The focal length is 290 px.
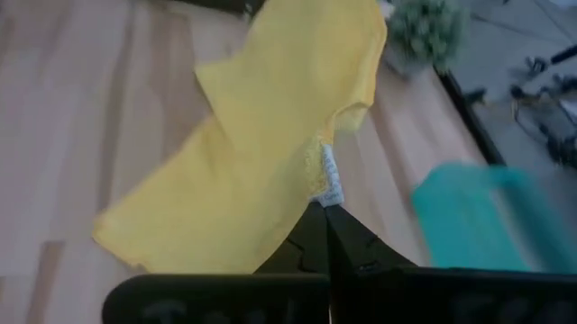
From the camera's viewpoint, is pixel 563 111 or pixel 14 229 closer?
pixel 14 229

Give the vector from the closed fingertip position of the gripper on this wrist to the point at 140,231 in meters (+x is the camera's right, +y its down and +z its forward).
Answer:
(-0.150, 0.045, 0.163)

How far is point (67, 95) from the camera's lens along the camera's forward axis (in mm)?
321

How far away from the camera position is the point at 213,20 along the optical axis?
0.476 metres

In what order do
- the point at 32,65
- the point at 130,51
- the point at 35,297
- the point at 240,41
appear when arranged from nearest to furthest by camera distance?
the point at 35,297
the point at 32,65
the point at 130,51
the point at 240,41

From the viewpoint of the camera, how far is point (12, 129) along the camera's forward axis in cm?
28.4

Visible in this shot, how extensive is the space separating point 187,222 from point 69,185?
0.381ft

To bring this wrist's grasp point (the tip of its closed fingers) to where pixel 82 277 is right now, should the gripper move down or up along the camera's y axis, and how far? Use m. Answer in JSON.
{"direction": "down", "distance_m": 0.077}

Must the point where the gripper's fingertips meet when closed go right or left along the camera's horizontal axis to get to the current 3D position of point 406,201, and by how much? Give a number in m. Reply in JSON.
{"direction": "right", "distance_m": 0.155}

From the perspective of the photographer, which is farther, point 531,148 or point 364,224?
point 531,148

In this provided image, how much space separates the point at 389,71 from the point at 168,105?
42.7cm

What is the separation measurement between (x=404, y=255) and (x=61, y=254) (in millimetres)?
359

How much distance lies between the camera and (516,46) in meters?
3.687

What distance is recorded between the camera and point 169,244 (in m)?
0.272

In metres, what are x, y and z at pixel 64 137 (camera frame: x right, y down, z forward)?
(-0.231, -0.027, 0.297)

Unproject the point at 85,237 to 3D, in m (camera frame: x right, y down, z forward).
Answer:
(-0.182, 0.066, 0.257)

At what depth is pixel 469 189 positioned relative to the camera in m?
0.459

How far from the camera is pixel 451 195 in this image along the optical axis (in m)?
0.447

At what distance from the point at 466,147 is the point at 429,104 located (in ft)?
0.342

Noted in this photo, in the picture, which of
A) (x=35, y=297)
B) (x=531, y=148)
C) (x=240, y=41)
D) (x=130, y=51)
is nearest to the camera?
(x=35, y=297)

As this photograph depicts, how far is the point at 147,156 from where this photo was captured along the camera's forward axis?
12.47 inches

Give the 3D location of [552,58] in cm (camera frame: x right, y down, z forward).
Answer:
(314.0, -126.1, 345.8)

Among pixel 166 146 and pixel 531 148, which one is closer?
pixel 166 146

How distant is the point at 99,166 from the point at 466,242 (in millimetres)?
471

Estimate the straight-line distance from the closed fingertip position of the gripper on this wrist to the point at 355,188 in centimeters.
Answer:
29.4

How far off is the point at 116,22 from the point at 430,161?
20.25 inches

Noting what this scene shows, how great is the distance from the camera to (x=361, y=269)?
0.202 feet
